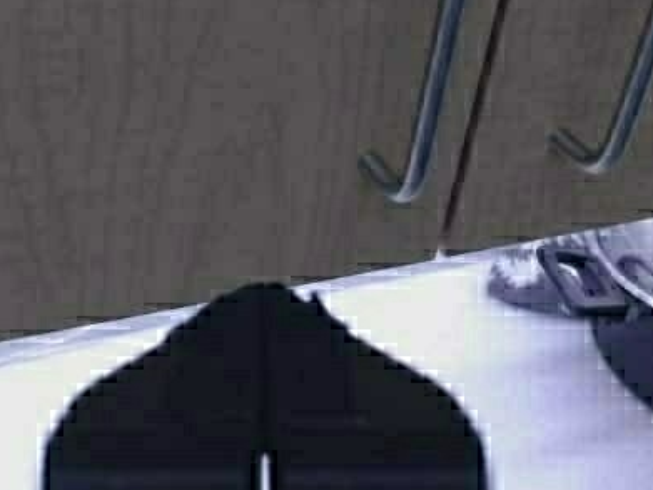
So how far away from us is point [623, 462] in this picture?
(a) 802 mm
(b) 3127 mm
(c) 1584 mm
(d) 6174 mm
(a)
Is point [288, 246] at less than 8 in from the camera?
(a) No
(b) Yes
(a)
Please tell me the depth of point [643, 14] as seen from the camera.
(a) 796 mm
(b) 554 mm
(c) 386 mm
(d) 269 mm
(c)
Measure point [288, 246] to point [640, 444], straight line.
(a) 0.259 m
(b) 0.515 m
(b)
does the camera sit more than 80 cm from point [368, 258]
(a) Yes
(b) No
(b)
